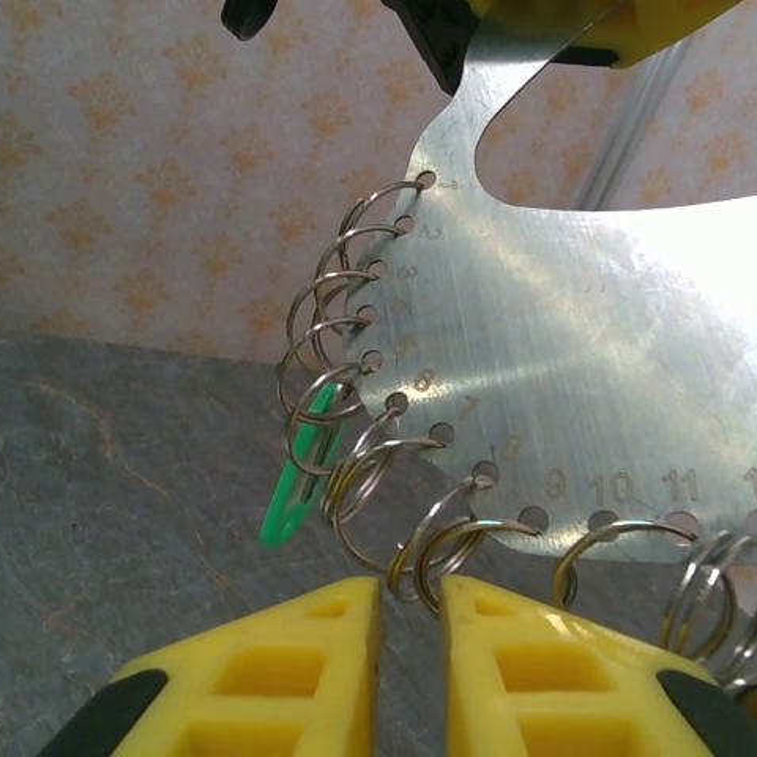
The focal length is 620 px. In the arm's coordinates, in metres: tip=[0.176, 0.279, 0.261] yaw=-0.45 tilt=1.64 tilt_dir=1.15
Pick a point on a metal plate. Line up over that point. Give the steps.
Metal plate: at (641, 363)
Spot straight below the gripper: (414, 605)
Error right in the picture ≈ 0.017 m
Error up in the picture ≈ 0.008 m
Picture right, in the arm's axes = (cos(yaw), sin(yaw)) = (cos(-0.45), sin(-0.45)) = (0.900, -0.435)
Picture up, in the arm's axes = (-sin(yaw), cos(yaw)) = (0.435, 0.900)
Move = error right × picture right + error up × picture up = 0.017 × (0.900, -0.435) + 0.008 × (0.435, 0.900) = (0.019, 0.000) m
Goal = tip + move = (0.176, 0.279) + (0.019, 0.000) = (0.195, 0.279) m
Length of the move = √(0.019² + 0.000²) = 0.019 m
Lined up already (within 0.02 m)? 0.019 < 0.02, so yes
